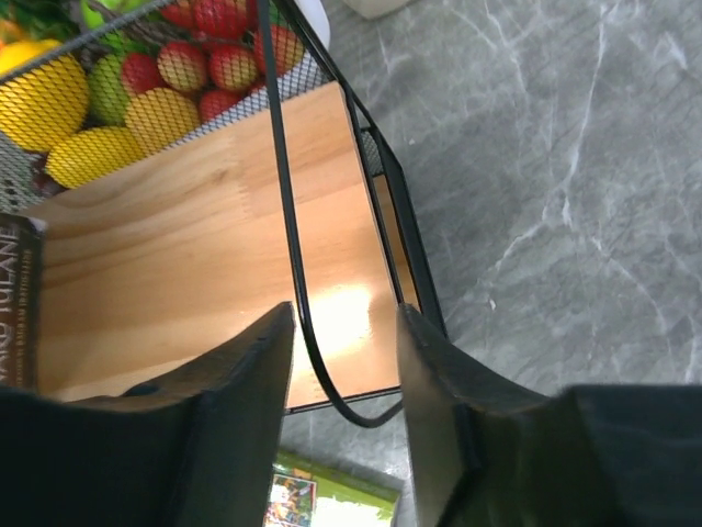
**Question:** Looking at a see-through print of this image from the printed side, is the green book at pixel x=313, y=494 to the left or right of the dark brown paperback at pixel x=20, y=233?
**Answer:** Right.

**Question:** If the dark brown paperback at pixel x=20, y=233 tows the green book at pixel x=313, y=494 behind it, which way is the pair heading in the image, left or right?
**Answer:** Left.

